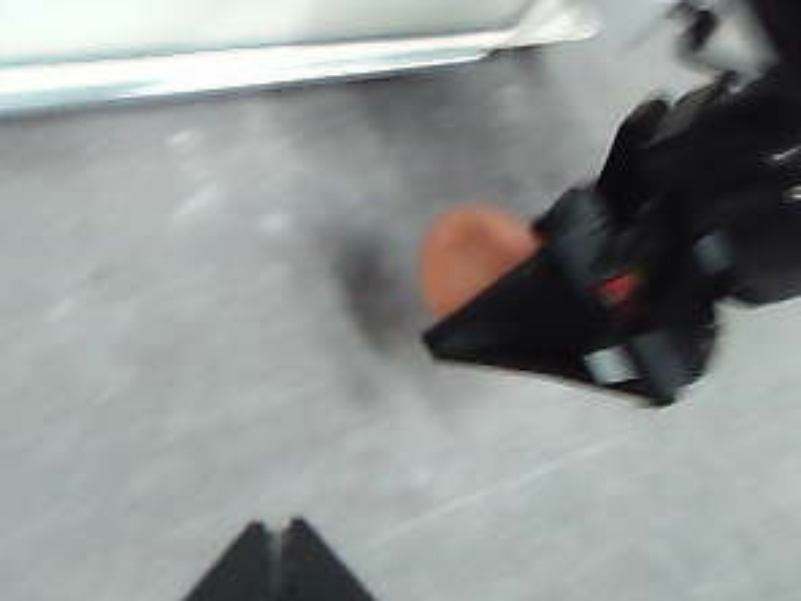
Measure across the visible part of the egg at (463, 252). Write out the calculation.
Physical span ≈ 3.9 cm
Endpoints: (420, 284), (512, 217)
Span in the image = √((512 - 420)² + (284 - 217)²) = 114 px
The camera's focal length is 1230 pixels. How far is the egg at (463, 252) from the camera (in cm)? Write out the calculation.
Depth = focal length × physical span / span in the image = 1230 × 3.9 / 114 = 42.1 cm
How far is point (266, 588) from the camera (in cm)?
10.4
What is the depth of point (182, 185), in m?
0.428
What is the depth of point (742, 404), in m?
0.499
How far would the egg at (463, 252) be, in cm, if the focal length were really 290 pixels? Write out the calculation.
Depth = focal length × physical span / span in the image = 290 × 3.9 / 114 = 9.9 cm
